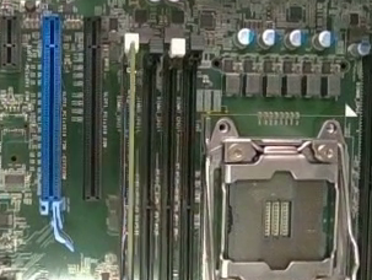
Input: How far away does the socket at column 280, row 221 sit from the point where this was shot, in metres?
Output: 0.261 m.
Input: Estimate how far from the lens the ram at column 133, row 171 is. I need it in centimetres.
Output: 24.8 cm.
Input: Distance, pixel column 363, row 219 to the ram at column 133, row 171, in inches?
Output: 4.9 in.
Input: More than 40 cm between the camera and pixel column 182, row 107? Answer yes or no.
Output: No.
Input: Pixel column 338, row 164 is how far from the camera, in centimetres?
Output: 26.6 cm.
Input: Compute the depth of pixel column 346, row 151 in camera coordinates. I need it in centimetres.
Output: 26.7 cm.
